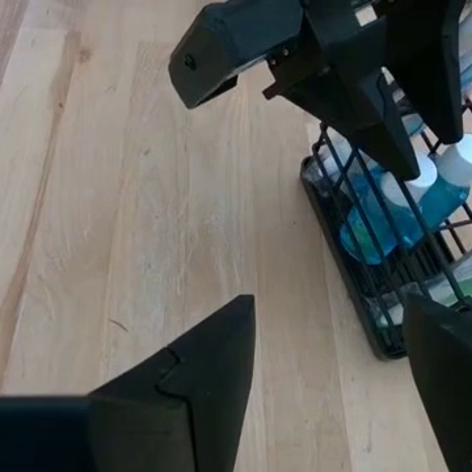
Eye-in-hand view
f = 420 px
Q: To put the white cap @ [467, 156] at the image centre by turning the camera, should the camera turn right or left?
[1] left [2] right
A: 2
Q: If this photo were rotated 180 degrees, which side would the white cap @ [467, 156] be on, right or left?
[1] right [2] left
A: 2
